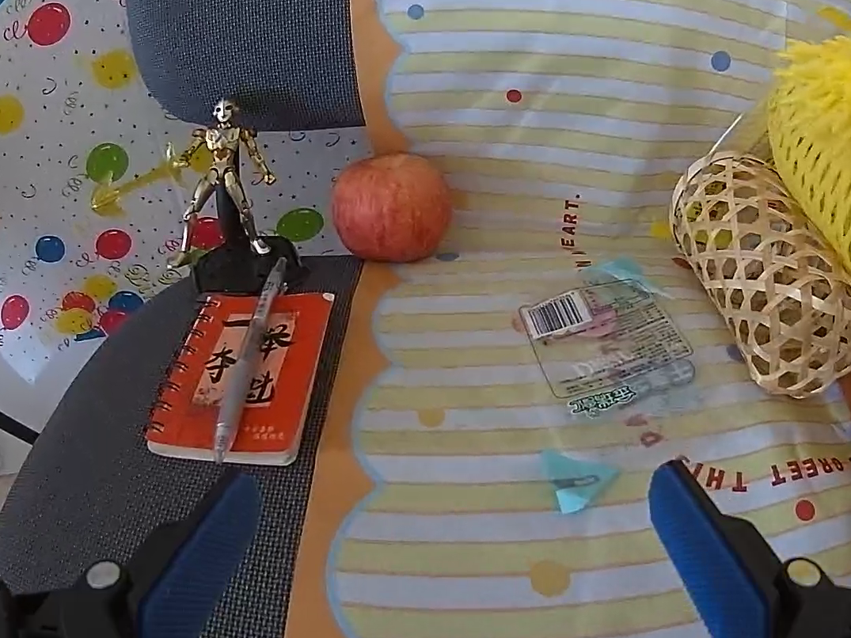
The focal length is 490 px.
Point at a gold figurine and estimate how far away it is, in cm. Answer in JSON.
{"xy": [226, 176], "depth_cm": 26.3}
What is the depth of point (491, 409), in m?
0.221
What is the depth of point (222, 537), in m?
0.086
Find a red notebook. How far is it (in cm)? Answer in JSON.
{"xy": [286, 385], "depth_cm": 21.7}
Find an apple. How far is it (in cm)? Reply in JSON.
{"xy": [390, 209], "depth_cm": 27.6}
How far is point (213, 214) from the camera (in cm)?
45.7
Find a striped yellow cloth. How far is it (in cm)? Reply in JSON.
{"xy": [533, 596], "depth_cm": 15.6}
